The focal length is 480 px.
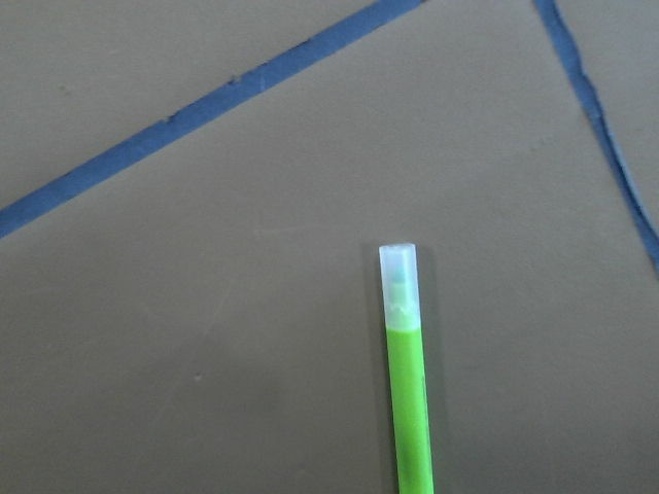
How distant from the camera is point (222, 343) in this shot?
0.694ft

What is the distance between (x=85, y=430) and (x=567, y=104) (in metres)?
0.26

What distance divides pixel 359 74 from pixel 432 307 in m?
0.11

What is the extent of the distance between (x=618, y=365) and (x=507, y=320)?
62 mm

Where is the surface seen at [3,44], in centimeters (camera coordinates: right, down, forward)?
(-13.0, -8.2, 18.9)

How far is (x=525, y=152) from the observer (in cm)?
21.5

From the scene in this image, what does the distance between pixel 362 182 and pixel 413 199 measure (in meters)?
0.02

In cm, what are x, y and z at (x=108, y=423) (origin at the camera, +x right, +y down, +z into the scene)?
(-9.8, 7.7, 21.1)

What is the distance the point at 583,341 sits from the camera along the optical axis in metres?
0.23

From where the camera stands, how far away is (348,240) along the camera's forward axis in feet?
0.69

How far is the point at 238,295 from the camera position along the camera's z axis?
0.689ft

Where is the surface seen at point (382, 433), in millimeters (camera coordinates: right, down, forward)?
(25, 86, 224)

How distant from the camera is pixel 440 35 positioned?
0.676ft

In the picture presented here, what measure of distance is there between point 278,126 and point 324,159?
0.02 metres

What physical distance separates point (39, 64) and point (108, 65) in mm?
27

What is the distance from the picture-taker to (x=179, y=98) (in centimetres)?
19.8

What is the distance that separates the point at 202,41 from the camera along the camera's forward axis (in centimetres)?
19.7

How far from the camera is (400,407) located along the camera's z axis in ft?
0.72

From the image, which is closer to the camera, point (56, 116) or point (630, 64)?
point (56, 116)
